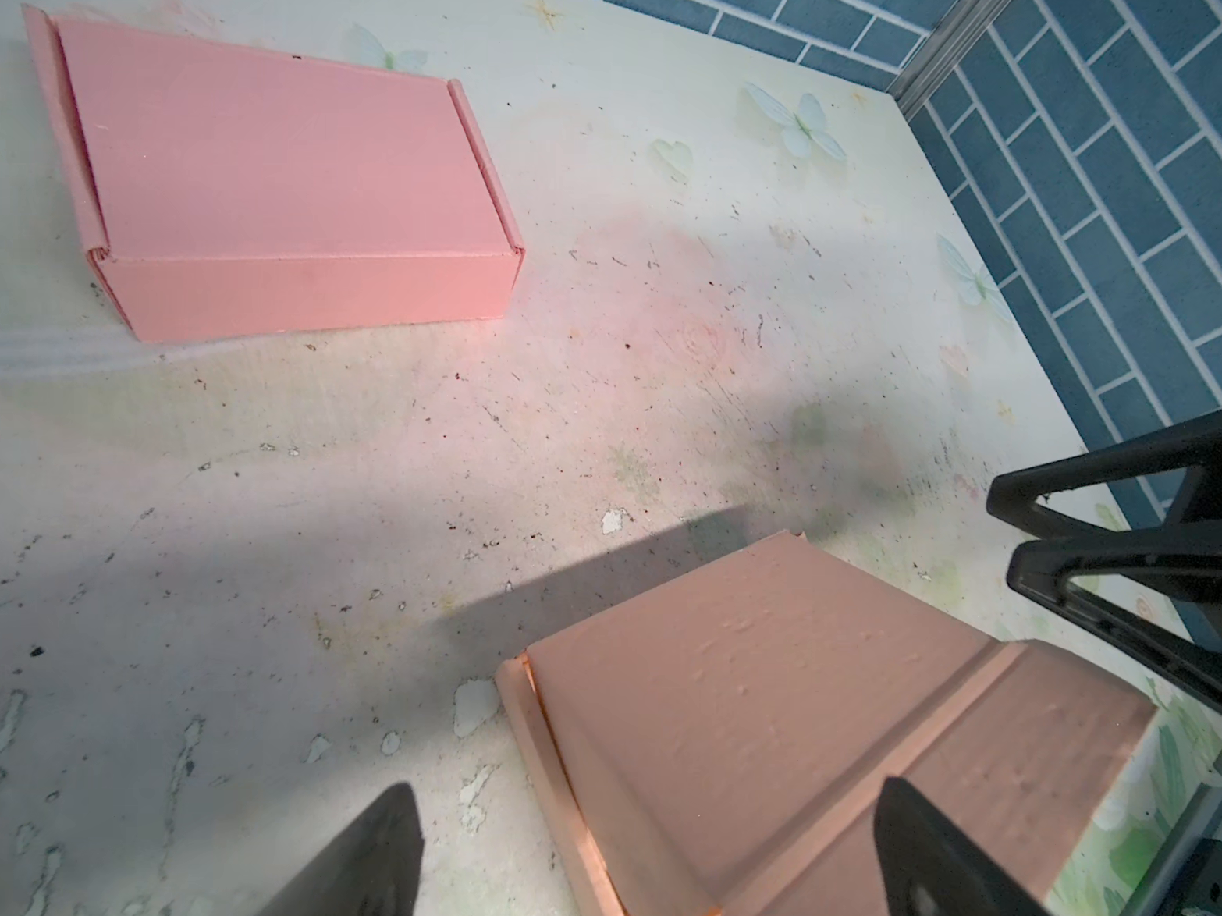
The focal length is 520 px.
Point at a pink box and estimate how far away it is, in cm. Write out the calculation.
Pixel: (285, 189)
Opposite edges: (238, 335), (287, 55)
Size in the image = sqrt((287 - 238)**2 + (335 - 55)**2) = 284 px
True size ~ 11.8 cm
Distance = focal length * true size / size in the image = 520 * 11.8 / 284 = 21.6 cm
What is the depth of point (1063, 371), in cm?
59.7
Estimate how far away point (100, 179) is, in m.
0.180
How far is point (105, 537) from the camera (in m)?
0.182
